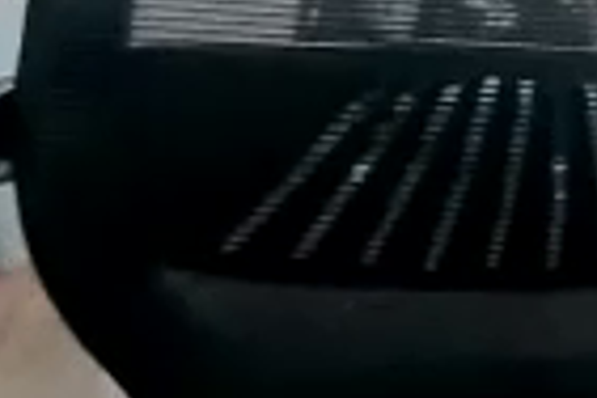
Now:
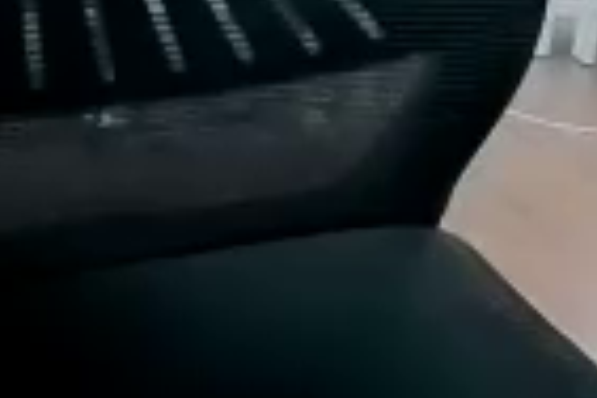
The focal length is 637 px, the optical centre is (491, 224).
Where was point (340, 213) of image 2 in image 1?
out of view
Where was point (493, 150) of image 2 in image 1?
out of view
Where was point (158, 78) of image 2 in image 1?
out of view
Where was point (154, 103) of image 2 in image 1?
out of view
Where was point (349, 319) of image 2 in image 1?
out of view
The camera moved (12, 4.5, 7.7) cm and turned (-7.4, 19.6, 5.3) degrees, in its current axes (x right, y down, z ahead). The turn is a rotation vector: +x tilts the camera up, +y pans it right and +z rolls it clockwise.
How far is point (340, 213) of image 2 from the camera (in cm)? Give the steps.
In image 1: out of view, so can't triangulate
Depth ≈ 38.8 cm
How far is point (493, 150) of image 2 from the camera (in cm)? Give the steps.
In image 1: out of view, so can't triangulate
Depth ≈ 182.2 cm
